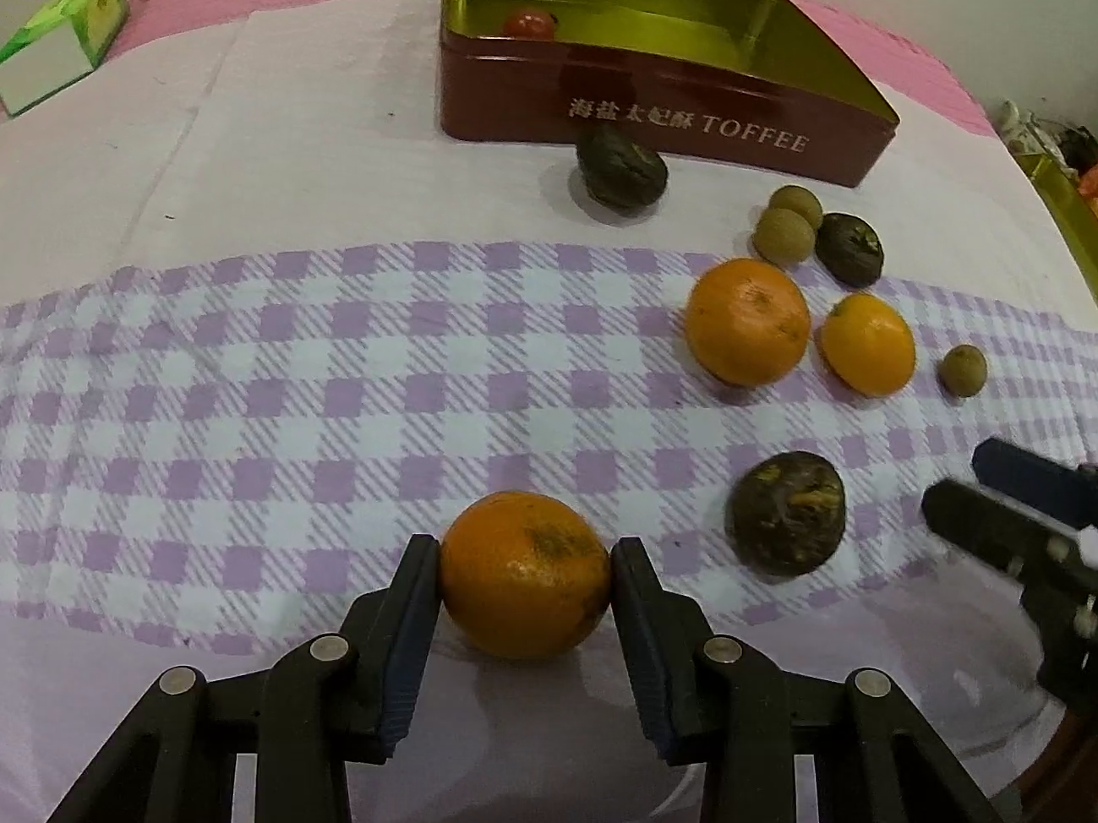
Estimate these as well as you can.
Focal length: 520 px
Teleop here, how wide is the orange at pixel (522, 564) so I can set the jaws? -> 0.036 metres
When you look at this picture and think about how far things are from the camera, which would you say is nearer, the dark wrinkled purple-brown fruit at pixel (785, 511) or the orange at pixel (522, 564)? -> the orange
